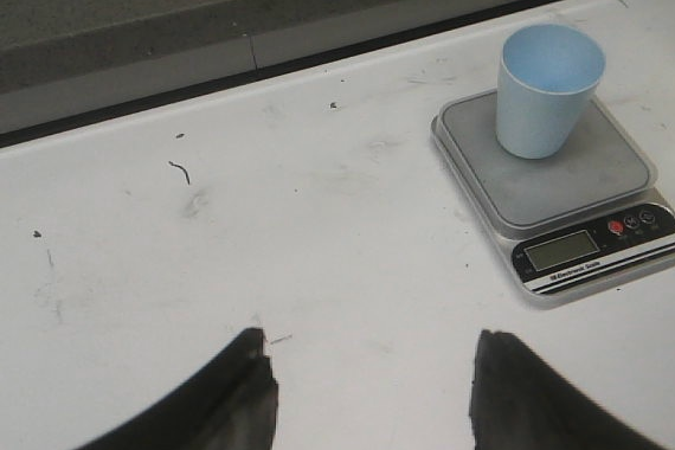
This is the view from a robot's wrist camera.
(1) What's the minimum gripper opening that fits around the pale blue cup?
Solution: 6.8 cm or so.
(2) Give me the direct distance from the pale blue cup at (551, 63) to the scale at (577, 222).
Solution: Around 12.7 cm, point to point.
